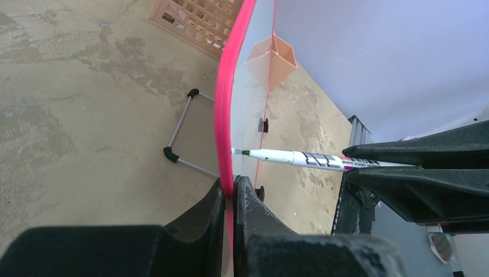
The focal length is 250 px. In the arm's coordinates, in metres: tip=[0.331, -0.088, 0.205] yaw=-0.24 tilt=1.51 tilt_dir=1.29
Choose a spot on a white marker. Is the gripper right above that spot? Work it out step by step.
White marker: pixel (299, 158)
Spot straight below the gripper: (138, 252)
Offset right in the image ≈ 0.039 m
Offset up in the image ≈ 0.022 m
Image right, in the arm's axes = (cos(yaw), sin(yaw)) = (cos(-0.24), sin(-0.24)) = (0.971, -0.238)
Image up, in the arm's axes = (-sin(yaw), cos(yaw)) = (0.238, 0.971)
Move = offset right * image right + offset up * image up = 0.039 * (0.971, -0.238) + 0.022 * (0.238, 0.971) = (0.043, 0.012) m
Goal = tip + move = (0.331, -0.088) + (0.043, 0.012) = (0.374, -0.076) m
Length of the move = sqrt(0.043^2 + 0.012^2) = 0.045 m
Lined up (within 0.02 m)? 0.045 >= 0.02, so no
